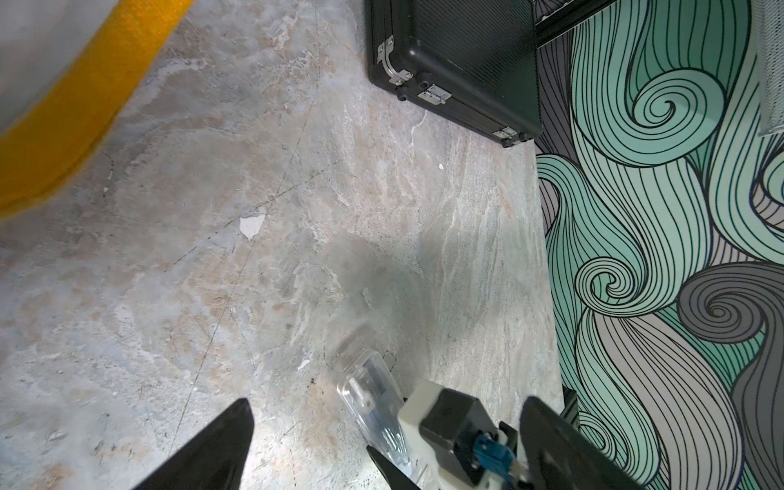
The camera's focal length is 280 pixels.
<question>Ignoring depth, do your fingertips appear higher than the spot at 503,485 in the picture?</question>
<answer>Yes.</answer>
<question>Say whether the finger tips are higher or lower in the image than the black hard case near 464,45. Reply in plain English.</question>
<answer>The finger tips are lower in the image.</answer>
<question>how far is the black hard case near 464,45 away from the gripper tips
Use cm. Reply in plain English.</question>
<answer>I'd put it at 34.4 cm.</answer>
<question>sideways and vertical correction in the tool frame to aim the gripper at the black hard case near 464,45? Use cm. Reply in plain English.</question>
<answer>It's 8.5 cm right and 14.0 cm up in the gripper's frame.</answer>
